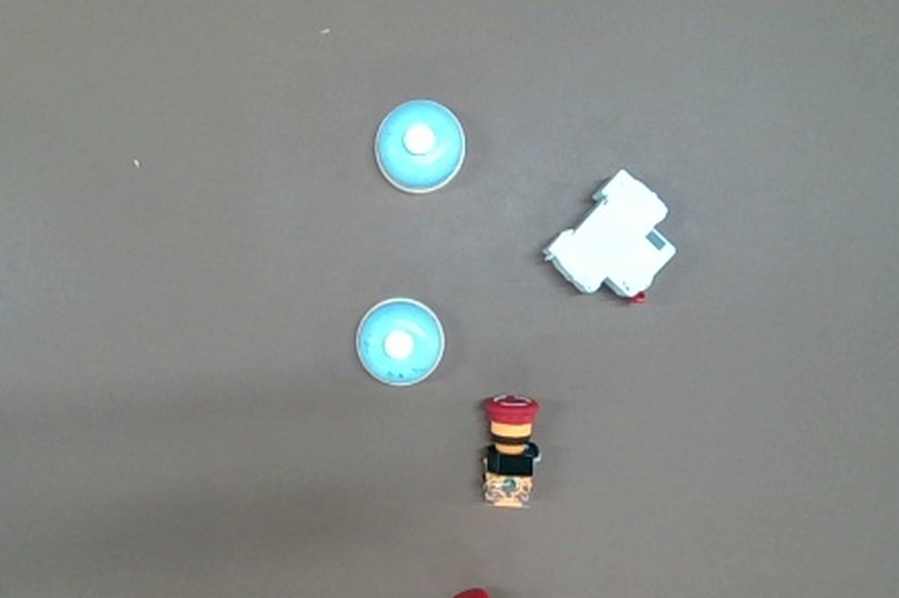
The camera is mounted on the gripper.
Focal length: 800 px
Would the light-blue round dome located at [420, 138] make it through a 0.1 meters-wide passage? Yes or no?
Yes.
